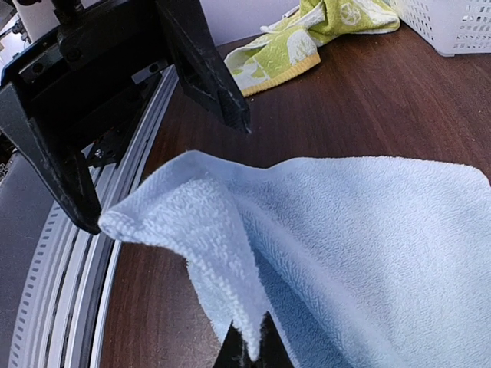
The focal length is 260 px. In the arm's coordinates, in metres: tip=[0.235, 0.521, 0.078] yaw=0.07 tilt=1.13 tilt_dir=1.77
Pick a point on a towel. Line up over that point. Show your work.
Towel: at (364, 252)
Where the gripper would land: (253, 321)
Offset right in the picture ~ 0.057 m
Offset up in the picture ~ 0.043 m
Picture right, in the arm's axes = (cos(yaw), sin(yaw)) = (cos(0.07), sin(0.07)) = (0.998, 0.070)
Picture up, in the arm's axes = (-sin(yaw), cos(yaw)) = (-0.070, 0.998)
Move = offset right * picture right + offset up * picture up = 0.057 * (0.998, 0.070) + 0.043 * (-0.070, 0.998) = (0.054, 0.047) m
Goal = tip + move = (0.235, 0.521) + (0.054, 0.047) = (0.289, 0.568) m
Length of the move = sqrt(0.054**2 + 0.047**2) = 0.072 m
Lined up to begin with (within 0.02 m)? 0.072 >= 0.02, so no
